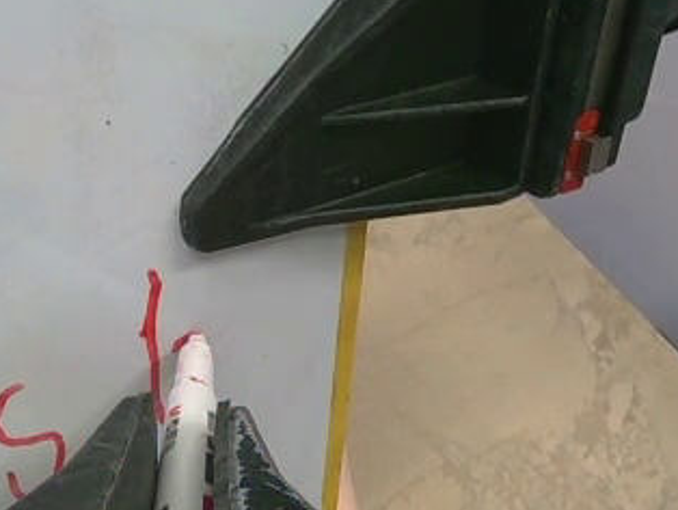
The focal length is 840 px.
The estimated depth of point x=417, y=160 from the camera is 20.1 cm.
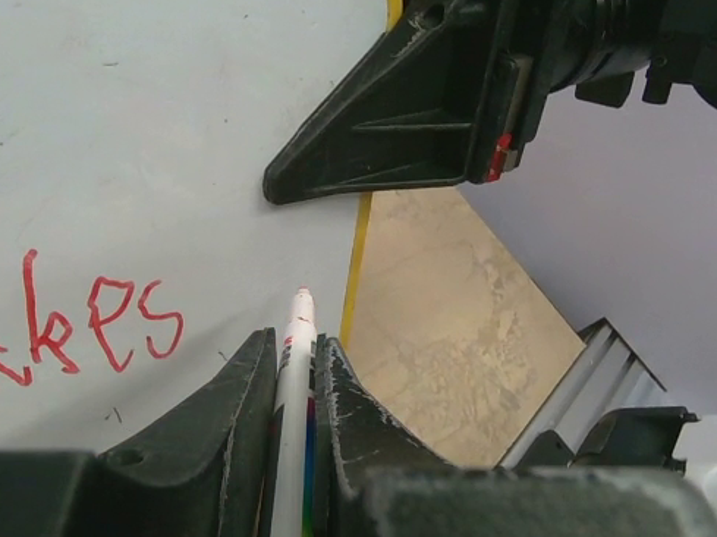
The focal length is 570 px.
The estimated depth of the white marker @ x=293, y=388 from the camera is 12.3 cm.
